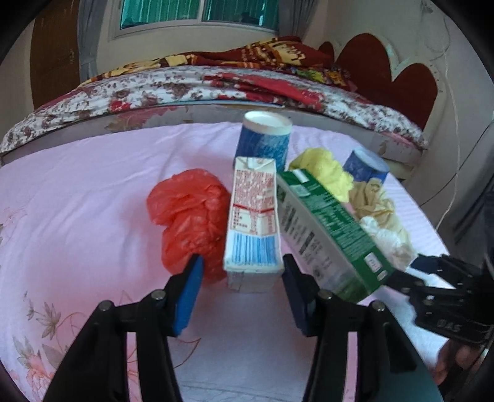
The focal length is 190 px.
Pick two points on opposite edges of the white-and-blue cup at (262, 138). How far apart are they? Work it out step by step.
True size: about 5.2 cm
Edge pixels: (240, 133), (288, 145)
Size in the image = sqrt((288 - 240)^2 + (145 - 133)^2) = 49 px
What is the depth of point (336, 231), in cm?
12.5
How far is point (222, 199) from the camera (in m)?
0.140
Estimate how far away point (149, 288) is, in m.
0.129
